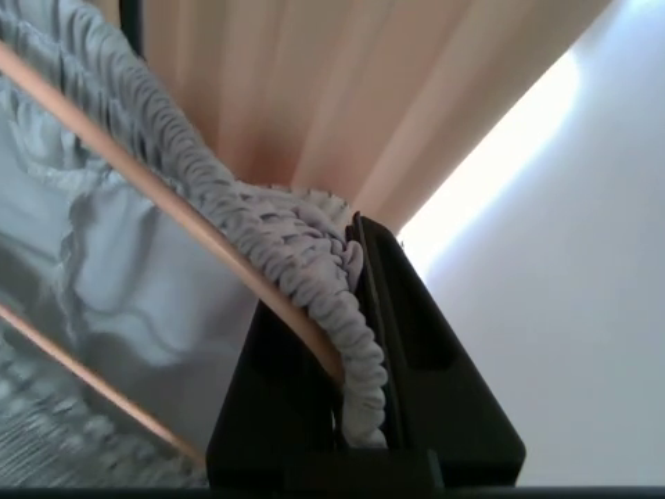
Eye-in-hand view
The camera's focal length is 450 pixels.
Give the depth of the surface at [457, 33] relative to the camera. Report lengths in cm.
=> 79.9
How far into the scene is the surface at [331, 169], counting from the camera? Report lengths in cm.
=> 110.5
What's the camera depth reading for the surface at [212, 53]? Report lengths in cm.
=> 72.0
So how far away from us is the surface at [265, 132] in this picture? Report lengths in cm.
=> 93.4
Find the distance between the surface at [331, 169] and the surface at [212, 53]. Report lengths in cm.
=> 44.8
How much is the distance from the surface at [457, 33] to the surface at [265, 132]? Report lengths in cm.
=> 40.5
